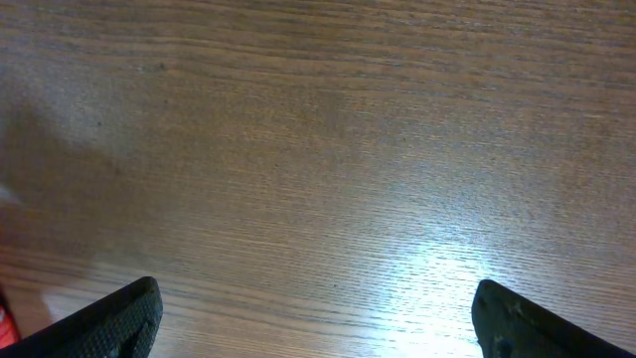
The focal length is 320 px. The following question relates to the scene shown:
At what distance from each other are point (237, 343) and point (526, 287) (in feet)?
0.66

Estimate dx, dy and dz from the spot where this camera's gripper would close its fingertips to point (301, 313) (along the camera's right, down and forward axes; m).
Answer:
(-0.009, 0.060, 0.129)

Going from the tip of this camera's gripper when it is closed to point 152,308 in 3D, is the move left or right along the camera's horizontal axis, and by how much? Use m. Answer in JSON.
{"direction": "left", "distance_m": 0.046}

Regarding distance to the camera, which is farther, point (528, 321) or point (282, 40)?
point (282, 40)

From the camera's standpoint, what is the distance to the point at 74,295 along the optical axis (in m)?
0.24

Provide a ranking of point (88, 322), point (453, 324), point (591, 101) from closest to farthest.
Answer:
1. point (88, 322)
2. point (591, 101)
3. point (453, 324)

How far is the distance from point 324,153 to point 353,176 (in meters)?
0.02

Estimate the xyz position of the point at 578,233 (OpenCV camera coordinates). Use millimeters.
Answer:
(155, 33, 188)

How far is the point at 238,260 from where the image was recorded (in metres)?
0.21

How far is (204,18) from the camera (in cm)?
16.7

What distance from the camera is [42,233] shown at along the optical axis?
22.0cm

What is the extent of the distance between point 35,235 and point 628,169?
0.37m

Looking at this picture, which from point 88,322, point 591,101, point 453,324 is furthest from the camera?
point 453,324

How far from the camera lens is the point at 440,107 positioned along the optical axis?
0.563 feet

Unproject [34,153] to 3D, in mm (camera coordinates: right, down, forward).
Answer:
(-176, -15, 200)

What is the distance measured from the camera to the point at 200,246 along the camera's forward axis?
21.3 cm

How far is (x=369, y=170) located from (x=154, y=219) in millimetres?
141

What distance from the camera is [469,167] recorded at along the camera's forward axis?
0.18m

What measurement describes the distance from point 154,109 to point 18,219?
13.3cm

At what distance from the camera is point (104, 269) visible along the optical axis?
226 millimetres

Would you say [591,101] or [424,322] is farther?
[424,322]

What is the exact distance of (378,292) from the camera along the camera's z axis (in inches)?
8.39

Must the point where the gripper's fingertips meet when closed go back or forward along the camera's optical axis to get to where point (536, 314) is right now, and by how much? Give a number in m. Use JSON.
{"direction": "back", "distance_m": 0.024}

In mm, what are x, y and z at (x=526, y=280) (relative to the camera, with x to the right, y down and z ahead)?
(133, 65, 201)

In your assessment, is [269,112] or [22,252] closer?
[269,112]

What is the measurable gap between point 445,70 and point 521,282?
0.14 m

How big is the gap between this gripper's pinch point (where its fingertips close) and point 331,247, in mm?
111
